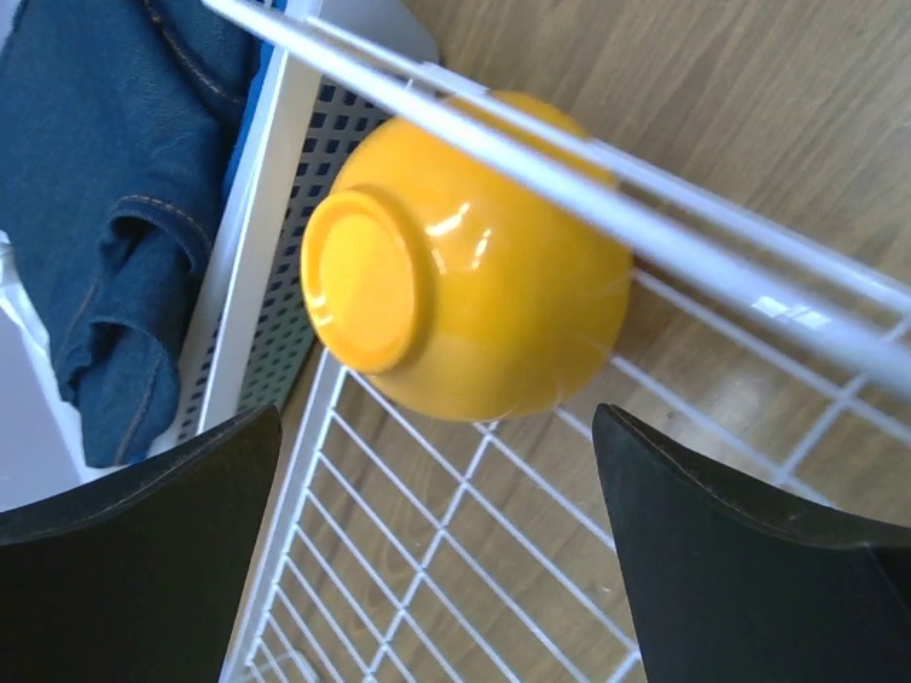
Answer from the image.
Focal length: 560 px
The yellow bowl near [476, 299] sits 3 centimetres from the gripper's fingertips.
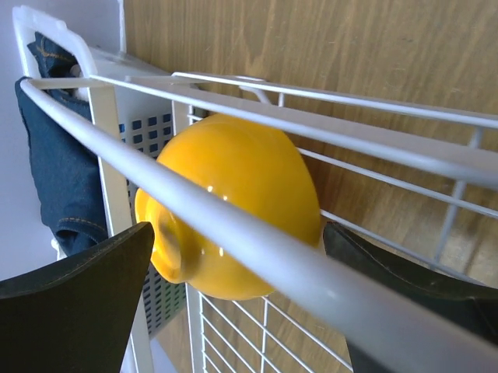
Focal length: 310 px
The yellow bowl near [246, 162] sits 3 centimetres from the gripper's fingertips.
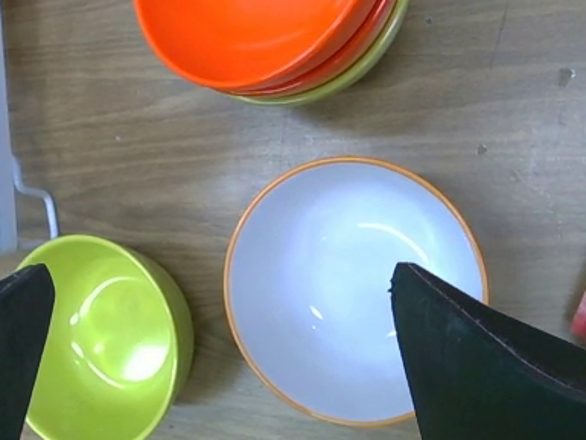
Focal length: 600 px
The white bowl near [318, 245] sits 15 centimetres from the gripper's fingertips.
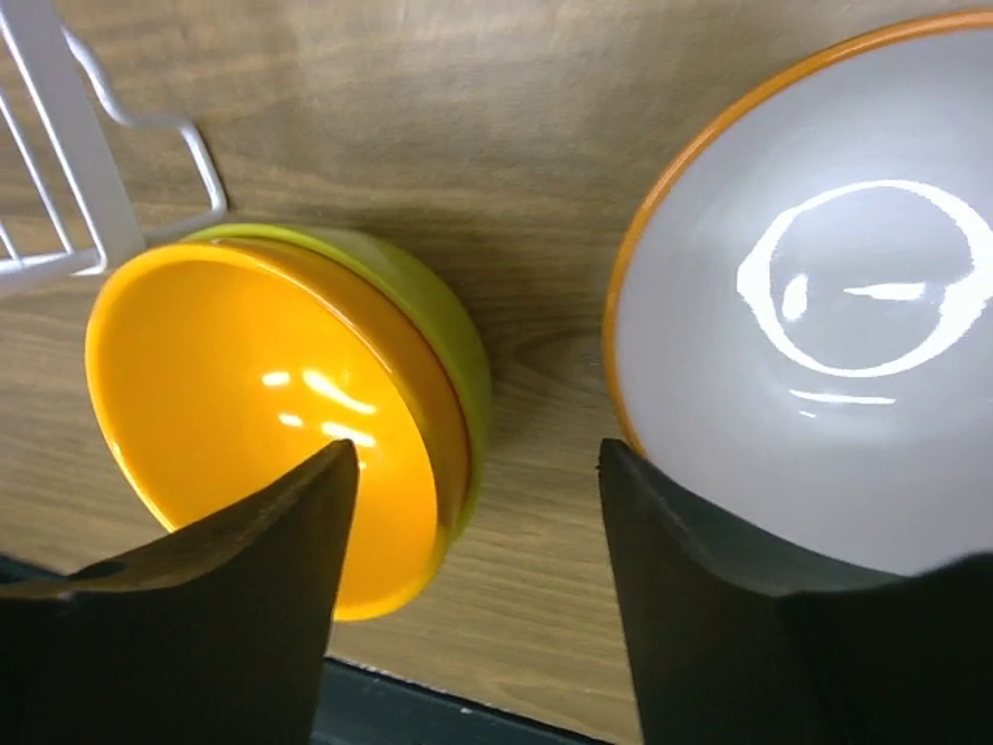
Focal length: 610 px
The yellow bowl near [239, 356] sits 9 centimetres from the gripper's fingertips.
